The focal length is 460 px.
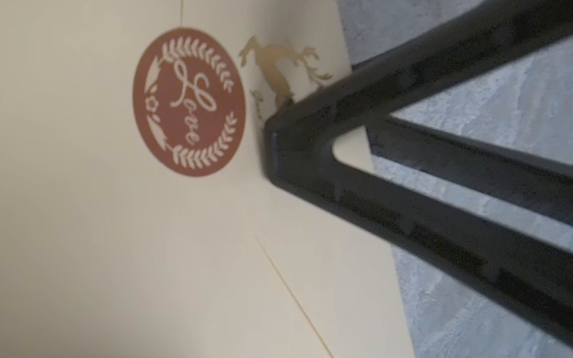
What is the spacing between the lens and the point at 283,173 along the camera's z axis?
124 mm

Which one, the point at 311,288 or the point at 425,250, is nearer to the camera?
the point at 425,250

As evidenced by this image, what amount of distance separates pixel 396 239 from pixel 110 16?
75 mm

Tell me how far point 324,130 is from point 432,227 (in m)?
0.030

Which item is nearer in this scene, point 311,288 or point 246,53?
point 246,53

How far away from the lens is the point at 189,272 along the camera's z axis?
0.364ft

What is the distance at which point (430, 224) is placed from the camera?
108 millimetres

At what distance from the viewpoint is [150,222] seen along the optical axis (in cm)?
10.3

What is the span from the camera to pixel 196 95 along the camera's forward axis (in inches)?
4.35

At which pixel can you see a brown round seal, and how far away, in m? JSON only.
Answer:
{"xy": [189, 101], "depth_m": 0.109}

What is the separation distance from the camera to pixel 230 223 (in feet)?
0.391

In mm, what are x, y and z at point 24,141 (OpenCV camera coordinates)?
(-51, -7, 81)

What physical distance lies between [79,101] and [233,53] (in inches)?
1.72

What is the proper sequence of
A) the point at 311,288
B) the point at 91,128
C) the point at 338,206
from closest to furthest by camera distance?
the point at 91,128, the point at 338,206, the point at 311,288

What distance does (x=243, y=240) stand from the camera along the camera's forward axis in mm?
122

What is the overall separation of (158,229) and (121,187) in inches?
0.53

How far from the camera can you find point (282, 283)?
0.133 m

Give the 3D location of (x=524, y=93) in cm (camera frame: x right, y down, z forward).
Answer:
(9.1, -3.2, 23.2)
